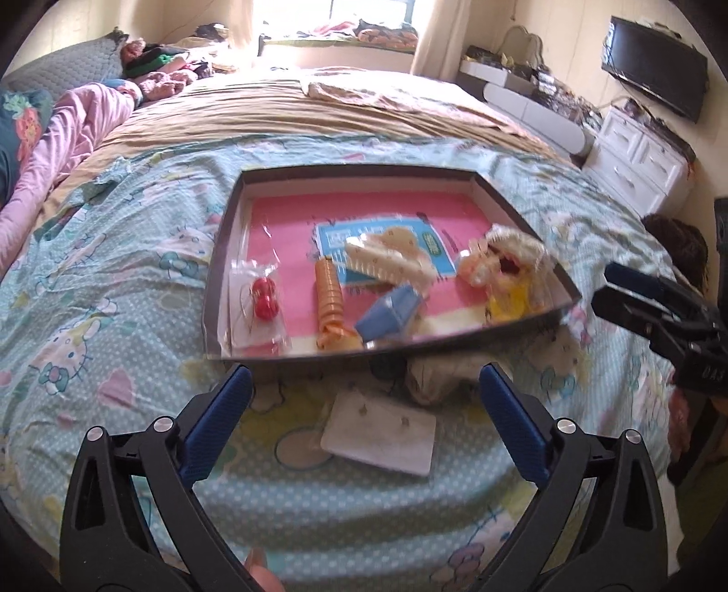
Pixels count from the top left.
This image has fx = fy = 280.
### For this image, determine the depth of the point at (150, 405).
13.3 cm

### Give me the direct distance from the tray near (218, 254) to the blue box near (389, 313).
13.4 cm

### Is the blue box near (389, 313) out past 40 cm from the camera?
nope

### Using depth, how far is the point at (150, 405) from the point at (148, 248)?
17.1 cm

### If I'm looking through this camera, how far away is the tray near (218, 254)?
19.1 cm

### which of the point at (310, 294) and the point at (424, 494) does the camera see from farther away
the point at (310, 294)

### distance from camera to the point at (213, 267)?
17.6 cm

